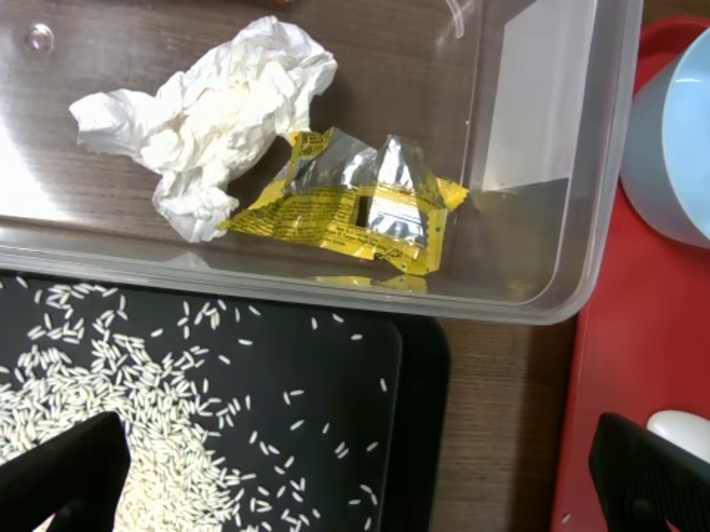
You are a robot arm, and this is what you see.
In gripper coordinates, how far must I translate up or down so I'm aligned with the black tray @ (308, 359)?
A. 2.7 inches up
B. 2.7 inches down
B.

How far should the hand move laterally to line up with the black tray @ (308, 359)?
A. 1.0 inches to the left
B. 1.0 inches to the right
A.

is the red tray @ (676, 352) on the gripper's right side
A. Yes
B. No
A.

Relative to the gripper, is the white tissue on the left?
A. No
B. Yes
B.

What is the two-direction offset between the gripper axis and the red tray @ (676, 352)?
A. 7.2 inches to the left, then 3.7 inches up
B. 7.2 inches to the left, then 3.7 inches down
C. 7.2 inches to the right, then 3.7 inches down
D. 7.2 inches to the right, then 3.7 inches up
C.

